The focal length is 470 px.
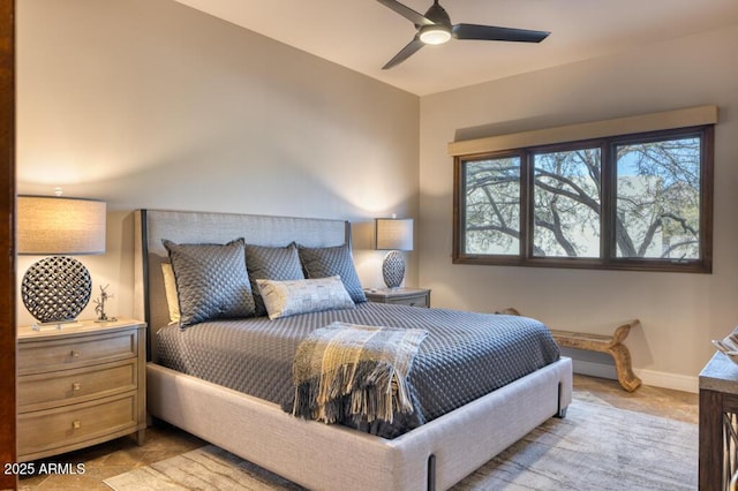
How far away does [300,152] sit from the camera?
412 centimetres

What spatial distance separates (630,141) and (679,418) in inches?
88.7

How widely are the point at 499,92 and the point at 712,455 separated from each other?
13.9ft

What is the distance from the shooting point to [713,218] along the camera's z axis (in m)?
3.64

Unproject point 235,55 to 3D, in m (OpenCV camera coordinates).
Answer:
(-1.02, -1.45, 3.60)

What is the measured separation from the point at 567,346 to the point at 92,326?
3528mm

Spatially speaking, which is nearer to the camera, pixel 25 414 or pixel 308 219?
pixel 25 414

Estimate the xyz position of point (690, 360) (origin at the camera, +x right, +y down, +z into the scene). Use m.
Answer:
(2.56, 0.92, 3.76)

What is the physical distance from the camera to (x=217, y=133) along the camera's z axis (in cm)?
350

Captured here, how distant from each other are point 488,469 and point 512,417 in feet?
0.95

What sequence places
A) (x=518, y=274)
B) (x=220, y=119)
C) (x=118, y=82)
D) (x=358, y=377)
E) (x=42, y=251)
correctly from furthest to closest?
(x=518, y=274) → (x=220, y=119) → (x=118, y=82) → (x=42, y=251) → (x=358, y=377)

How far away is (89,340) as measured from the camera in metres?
2.42

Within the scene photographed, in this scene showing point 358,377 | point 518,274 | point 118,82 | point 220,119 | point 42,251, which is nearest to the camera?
point 358,377

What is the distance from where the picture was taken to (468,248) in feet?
16.9

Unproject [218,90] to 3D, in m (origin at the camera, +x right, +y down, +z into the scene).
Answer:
(-1.12, -1.15, 3.50)

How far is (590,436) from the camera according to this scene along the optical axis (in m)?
2.84

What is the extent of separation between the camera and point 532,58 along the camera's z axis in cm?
422

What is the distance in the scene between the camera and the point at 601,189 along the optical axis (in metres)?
4.23

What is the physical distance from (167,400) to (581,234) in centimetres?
367

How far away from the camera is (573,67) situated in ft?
14.2

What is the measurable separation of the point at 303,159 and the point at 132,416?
242 cm

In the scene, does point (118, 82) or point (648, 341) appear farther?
point (648, 341)

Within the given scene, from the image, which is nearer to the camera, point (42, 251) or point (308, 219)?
point (42, 251)
